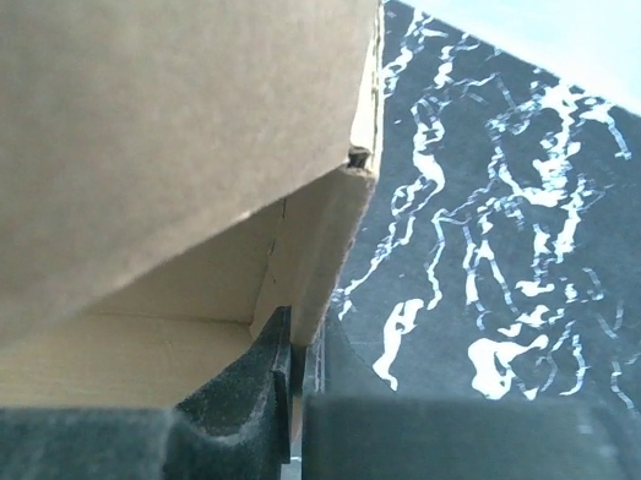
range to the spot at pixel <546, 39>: 44.2 cm.
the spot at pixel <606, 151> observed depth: 40.1 cm.
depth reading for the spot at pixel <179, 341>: 19.9 cm.
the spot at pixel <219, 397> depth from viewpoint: 8.2 cm.
